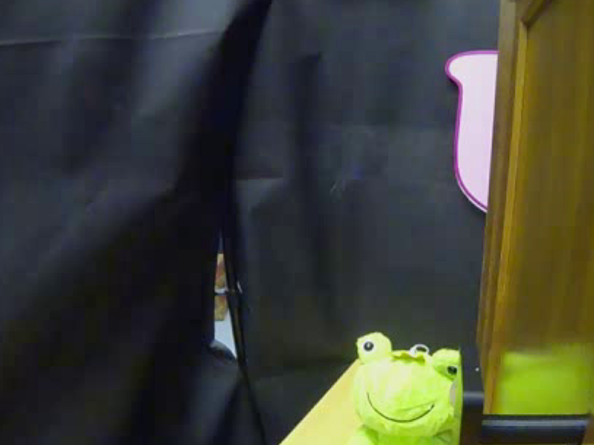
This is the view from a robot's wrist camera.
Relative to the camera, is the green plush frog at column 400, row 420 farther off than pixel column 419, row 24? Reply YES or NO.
NO
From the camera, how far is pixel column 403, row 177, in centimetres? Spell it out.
Seventy-four centimetres
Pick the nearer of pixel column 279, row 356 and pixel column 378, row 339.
Pixel column 378, row 339
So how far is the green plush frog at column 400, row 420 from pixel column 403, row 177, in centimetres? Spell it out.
Forty-five centimetres
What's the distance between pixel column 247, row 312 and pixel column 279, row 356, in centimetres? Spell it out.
Eleven centimetres
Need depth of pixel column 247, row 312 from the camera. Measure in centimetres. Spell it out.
Seventy-four centimetres
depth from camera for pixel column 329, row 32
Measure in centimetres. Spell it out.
Seventy-one centimetres
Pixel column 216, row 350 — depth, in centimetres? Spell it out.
Seventy-five centimetres
